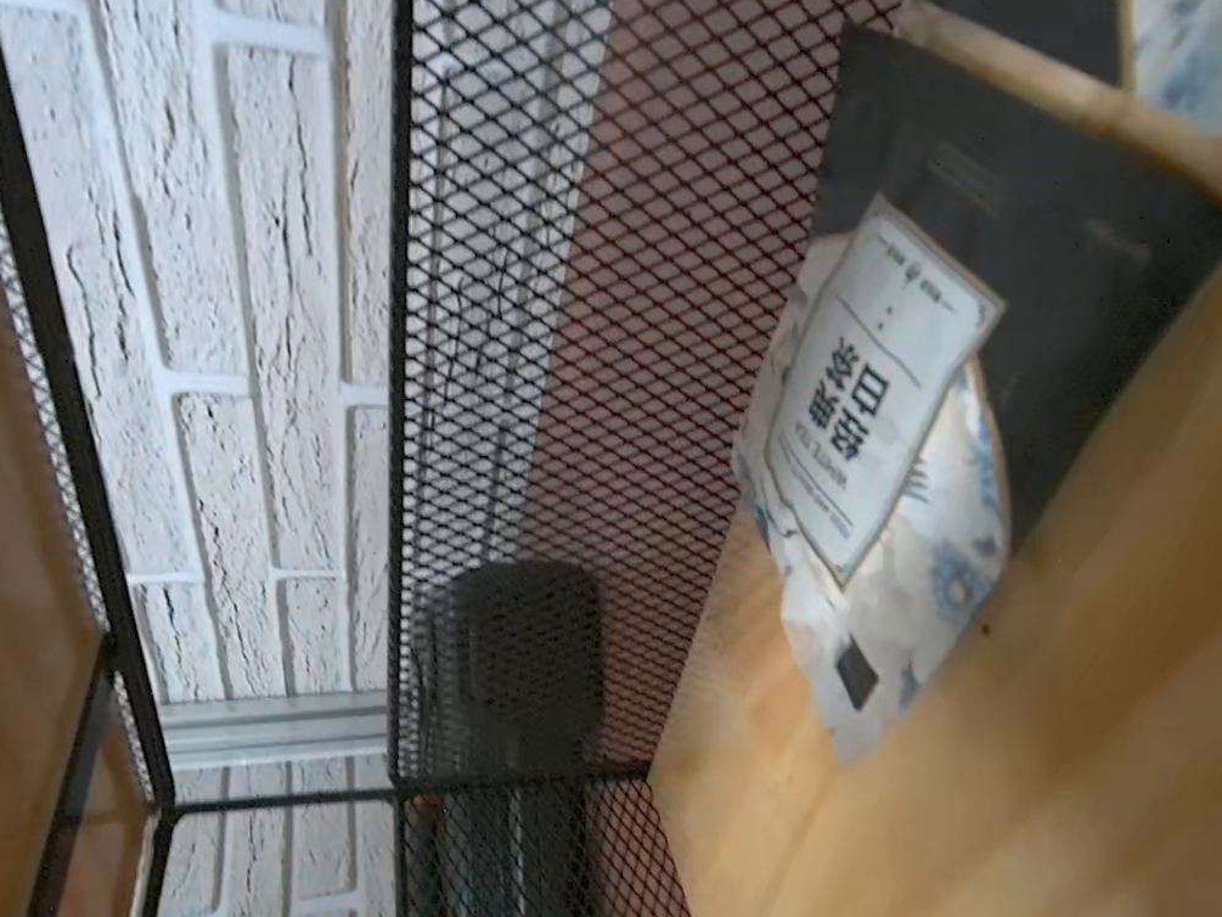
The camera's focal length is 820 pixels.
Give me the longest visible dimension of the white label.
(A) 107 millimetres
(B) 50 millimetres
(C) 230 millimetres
(B) 50 millimetres
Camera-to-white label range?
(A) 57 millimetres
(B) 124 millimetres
(B) 124 millimetres
